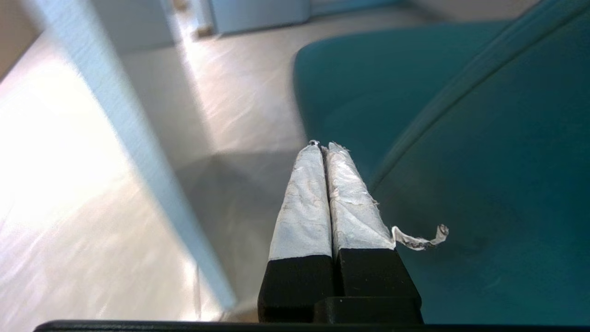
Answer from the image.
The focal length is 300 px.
The estimated depth of point (45, 260) from the camera is 825 millimeters.
From the lens, point (257, 60) is about 1710 millimeters away.
The camera sees point (261, 94) at a depth of 1458 millimeters.
In camera coordinates, point (159, 153) has a depth of 390 millimeters.
Along the camera's viewing axis, point (40, 62) is 1695 millimeters out.
For point (18, 168) versus point (107, 238), closer to the camera is point (107, 238).
